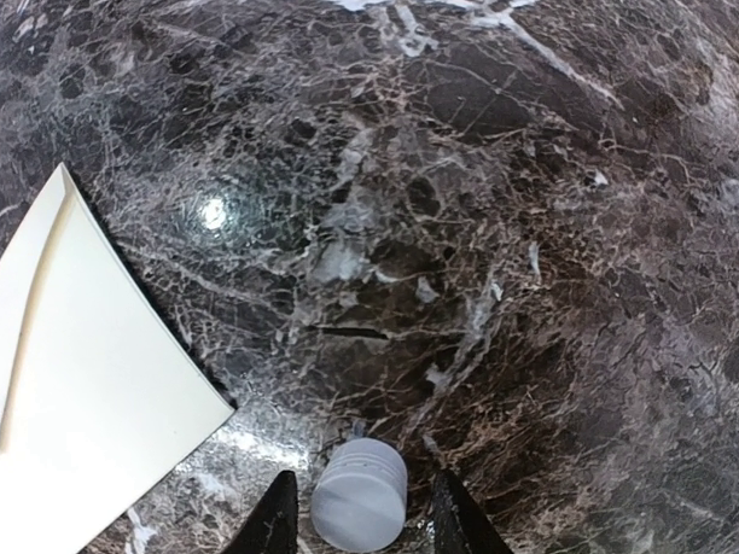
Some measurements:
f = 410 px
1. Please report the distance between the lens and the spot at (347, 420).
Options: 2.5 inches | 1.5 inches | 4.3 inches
4.3 inches
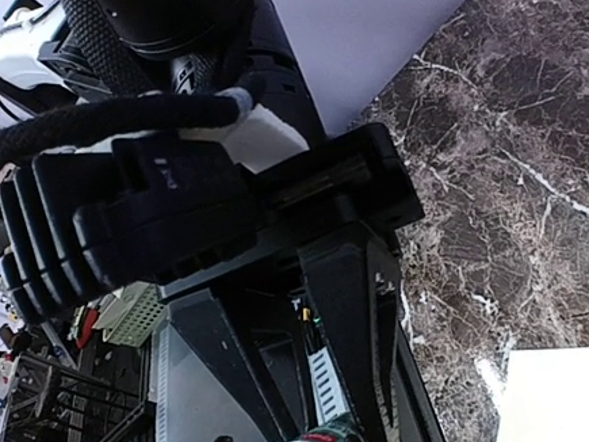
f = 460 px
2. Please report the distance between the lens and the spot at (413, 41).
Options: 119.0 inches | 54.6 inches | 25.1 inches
25.1 inches
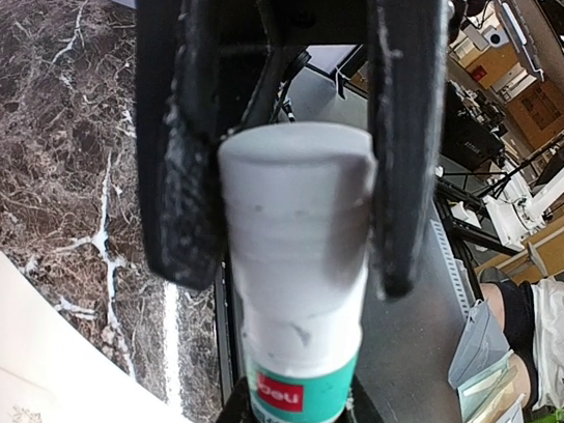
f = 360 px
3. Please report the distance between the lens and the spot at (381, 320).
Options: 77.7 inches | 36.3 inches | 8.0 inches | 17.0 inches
17.0 inches
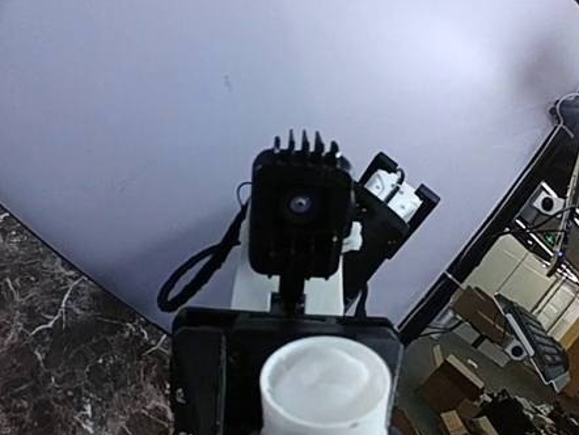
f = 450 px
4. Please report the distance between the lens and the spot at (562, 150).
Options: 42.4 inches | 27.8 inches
27.8 inches
